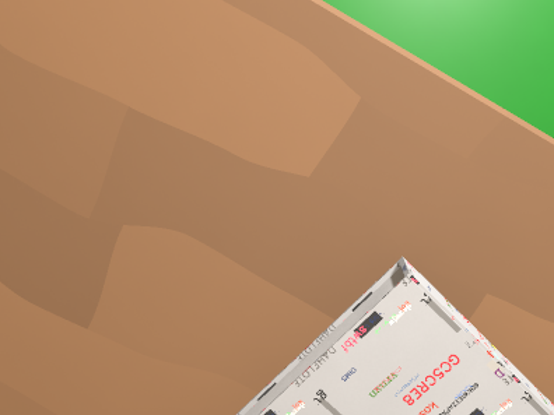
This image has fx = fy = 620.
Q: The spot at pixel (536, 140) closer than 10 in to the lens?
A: yes
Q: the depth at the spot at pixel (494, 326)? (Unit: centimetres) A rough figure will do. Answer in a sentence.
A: Along the camera's viewing axis, the spot at pixel (494, 326) is 22 cm out.
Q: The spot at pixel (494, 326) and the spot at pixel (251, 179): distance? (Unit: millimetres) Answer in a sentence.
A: The Euclidean distance from the spot at pixel (494, 326) to the spot at pixel (251, 179) measures 104 mm.
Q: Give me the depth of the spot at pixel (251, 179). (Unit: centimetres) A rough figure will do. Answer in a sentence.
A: The camera is separated from the spot at pixel (251, 179) by 22 cm.
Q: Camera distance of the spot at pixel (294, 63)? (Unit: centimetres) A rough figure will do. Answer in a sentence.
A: Along the camera's viewing axis, the spot at pixel (294, 63) is 21 cm out.
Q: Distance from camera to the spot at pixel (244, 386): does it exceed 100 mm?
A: yes
